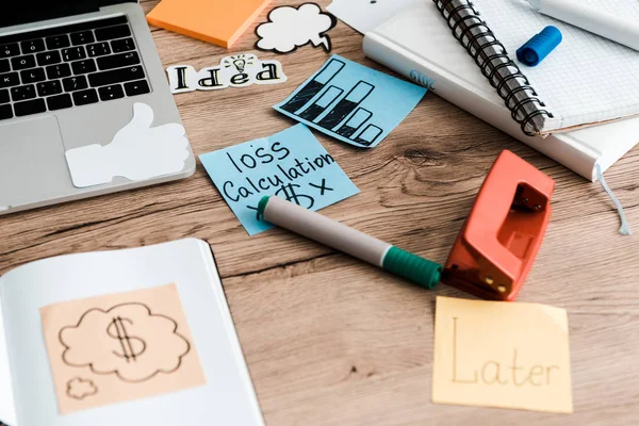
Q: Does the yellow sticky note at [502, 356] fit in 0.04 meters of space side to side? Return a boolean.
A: False
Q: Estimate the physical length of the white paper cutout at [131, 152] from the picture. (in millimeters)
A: 77 millimeters
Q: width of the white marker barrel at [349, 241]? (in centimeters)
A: 1.4 centimeters
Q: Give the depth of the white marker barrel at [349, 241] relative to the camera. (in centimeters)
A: 70.2 centimeters
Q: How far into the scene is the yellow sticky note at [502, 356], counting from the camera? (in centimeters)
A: 66.1 centimeters
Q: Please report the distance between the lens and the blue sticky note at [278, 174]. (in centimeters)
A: 75.0 centimeters
